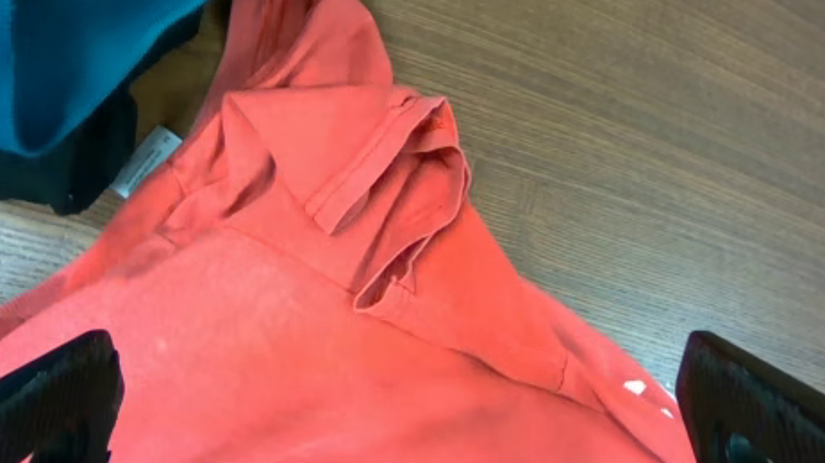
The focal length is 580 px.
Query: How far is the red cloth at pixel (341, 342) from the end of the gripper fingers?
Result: It's 6.5 in.
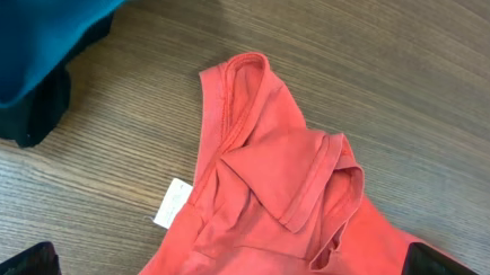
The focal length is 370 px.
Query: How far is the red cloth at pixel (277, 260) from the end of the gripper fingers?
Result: It's 6.0 in.
